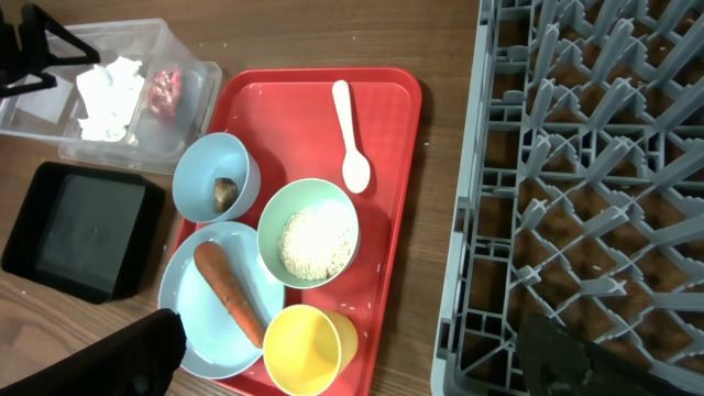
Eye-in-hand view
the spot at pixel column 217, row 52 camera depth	22.5 inches
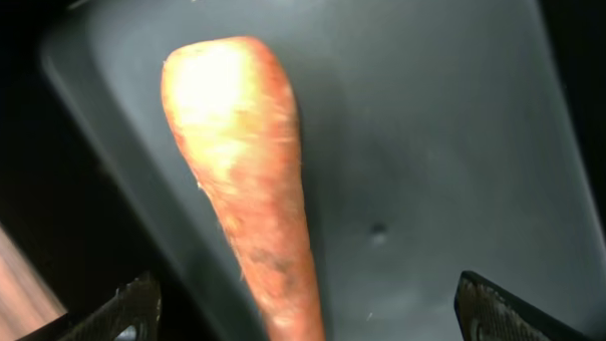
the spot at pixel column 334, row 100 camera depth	4.8 inches
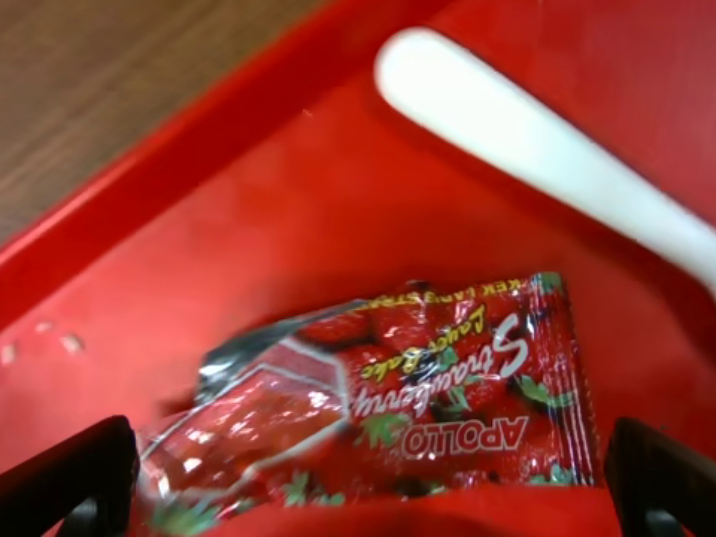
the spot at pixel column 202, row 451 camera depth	4.9 inches
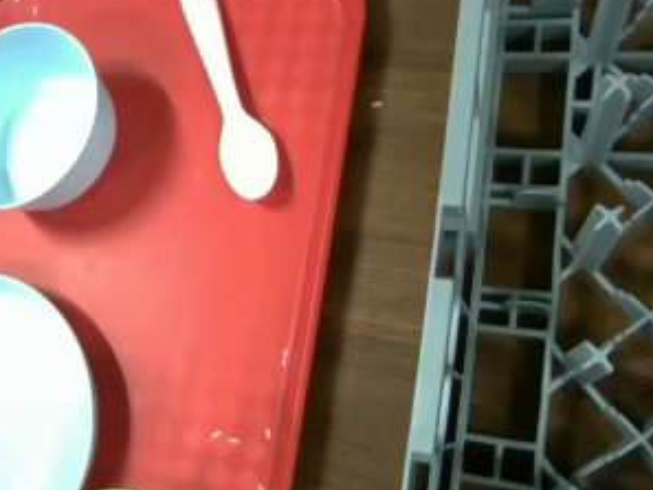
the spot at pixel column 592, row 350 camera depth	12.9 inches
